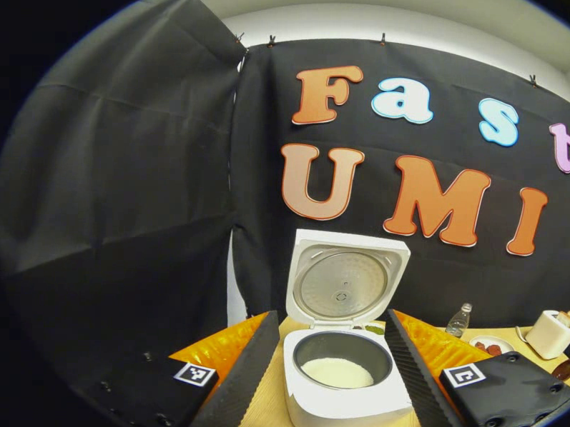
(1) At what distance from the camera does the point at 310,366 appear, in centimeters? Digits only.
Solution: 39.2
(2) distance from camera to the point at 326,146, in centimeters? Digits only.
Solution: 79.6
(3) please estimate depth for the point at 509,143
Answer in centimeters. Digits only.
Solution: 49.6
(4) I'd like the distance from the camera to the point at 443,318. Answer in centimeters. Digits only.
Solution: 65.0
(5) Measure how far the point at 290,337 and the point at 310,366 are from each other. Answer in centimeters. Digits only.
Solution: 9.8
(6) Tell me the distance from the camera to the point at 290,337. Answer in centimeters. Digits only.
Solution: 41.1
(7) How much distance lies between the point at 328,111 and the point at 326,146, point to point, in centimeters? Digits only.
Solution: 16.0
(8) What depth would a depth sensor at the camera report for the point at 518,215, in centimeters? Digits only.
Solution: 50.5
